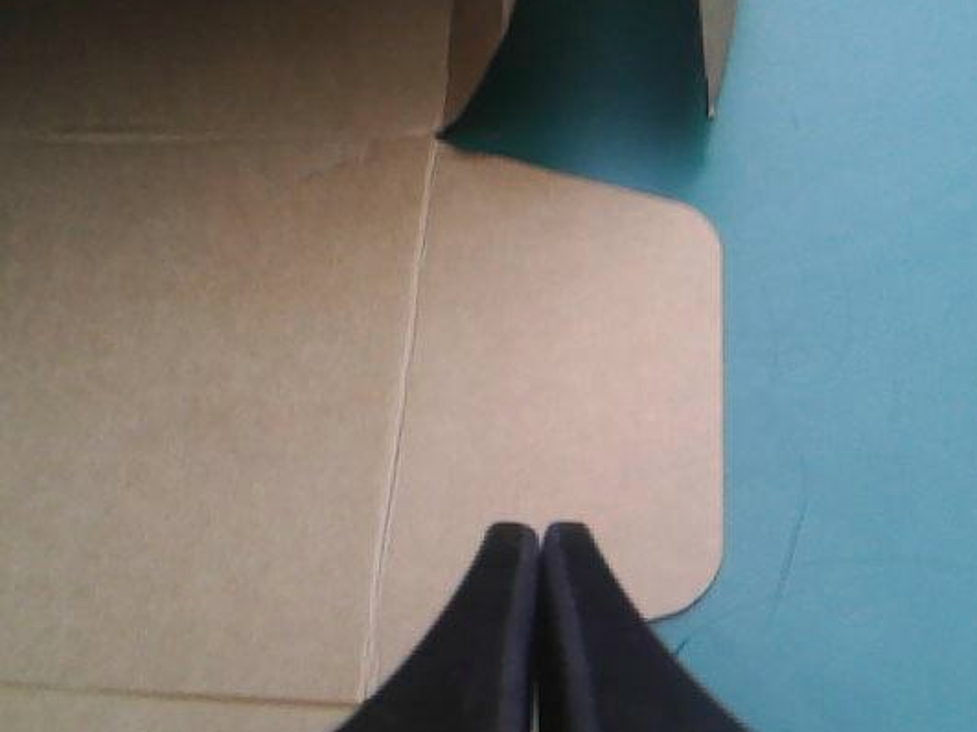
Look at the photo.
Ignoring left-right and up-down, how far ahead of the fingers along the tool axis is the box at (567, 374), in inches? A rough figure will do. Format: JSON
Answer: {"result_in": 6}
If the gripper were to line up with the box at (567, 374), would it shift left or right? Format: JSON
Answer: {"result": "right"}
